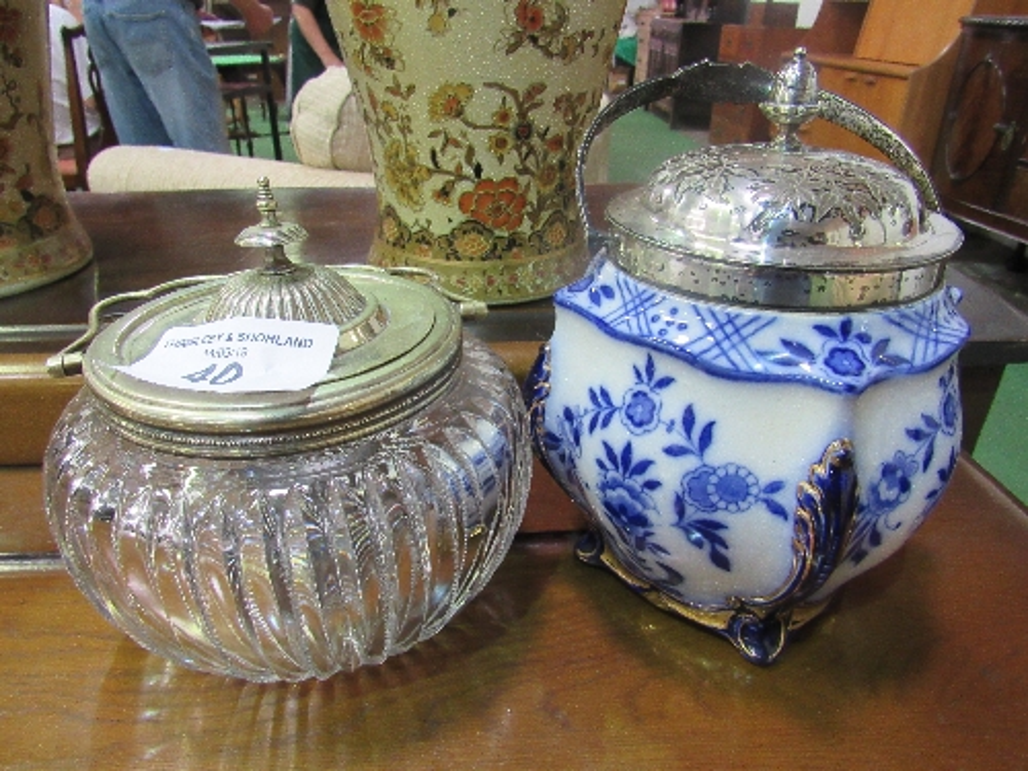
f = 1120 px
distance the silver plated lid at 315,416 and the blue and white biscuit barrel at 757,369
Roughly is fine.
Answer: 14 cm
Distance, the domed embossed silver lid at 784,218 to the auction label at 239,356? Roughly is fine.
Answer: 18 cm
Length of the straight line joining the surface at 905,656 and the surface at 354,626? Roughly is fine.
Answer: 21 cm
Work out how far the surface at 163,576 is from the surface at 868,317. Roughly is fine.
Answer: 24 cm
